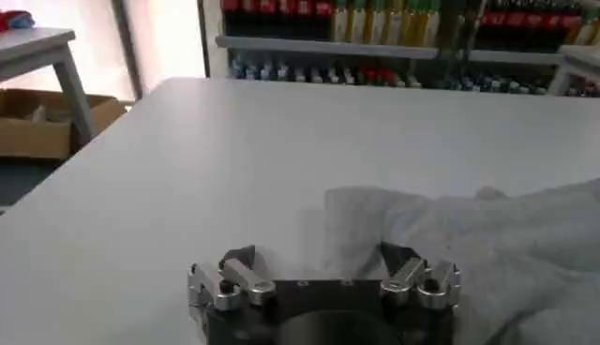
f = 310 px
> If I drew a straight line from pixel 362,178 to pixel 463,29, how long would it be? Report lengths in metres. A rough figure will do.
1.09 m.
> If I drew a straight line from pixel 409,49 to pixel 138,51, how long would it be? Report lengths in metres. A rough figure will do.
1.55 m.
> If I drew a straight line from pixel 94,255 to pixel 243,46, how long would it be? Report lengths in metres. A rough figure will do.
1.15 m.
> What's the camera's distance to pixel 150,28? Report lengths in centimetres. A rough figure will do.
177 cm.
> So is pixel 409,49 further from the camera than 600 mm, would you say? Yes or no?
Yes.
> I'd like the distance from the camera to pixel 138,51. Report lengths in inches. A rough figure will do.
72 in.
